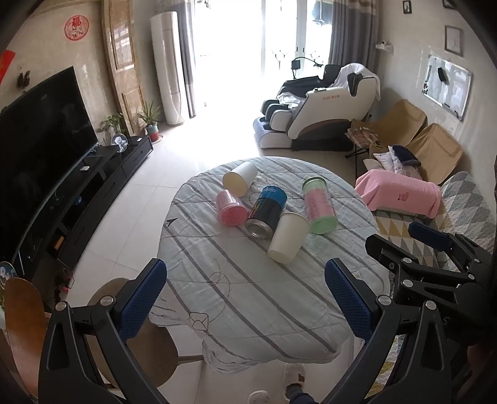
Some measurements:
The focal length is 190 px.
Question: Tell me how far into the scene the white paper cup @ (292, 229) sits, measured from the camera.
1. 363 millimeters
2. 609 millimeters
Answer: 1. 363 millimeters

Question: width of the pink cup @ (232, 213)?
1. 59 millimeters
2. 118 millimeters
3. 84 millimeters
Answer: 3. 84 millimeters

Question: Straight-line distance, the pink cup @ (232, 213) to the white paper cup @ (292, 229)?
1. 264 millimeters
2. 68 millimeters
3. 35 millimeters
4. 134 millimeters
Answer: 4. 134 millimeters

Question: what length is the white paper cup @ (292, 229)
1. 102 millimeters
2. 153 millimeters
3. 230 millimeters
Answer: 1. 102 millimeters

